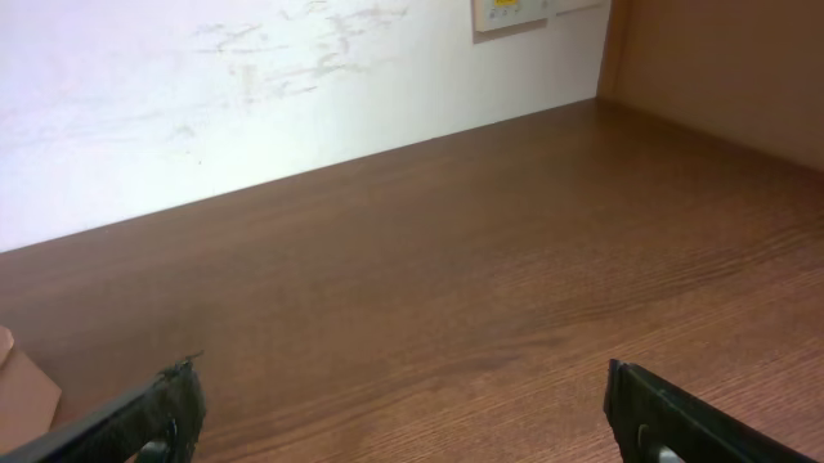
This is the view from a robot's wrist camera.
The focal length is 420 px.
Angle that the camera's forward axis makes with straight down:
56°
